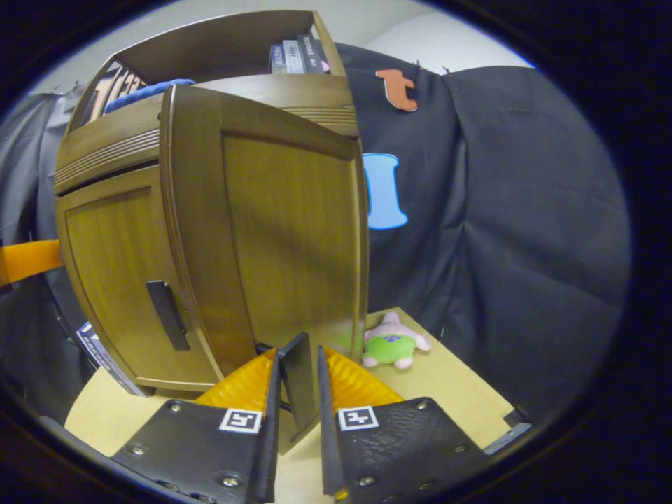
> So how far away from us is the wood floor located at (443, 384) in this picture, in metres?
Roughly 0.356 meters
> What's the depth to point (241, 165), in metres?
Roughly 0.122 meters
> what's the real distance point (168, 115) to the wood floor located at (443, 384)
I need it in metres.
Roughly 0.581 meters
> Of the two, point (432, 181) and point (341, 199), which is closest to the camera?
Point (341, 199)
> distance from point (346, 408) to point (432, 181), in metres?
Roughly 0.782 meters
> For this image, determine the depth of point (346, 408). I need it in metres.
Roughly 0.071 meters
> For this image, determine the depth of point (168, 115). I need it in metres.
Roughly 0.070 meters
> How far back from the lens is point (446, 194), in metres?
Roughly 0.717 meters
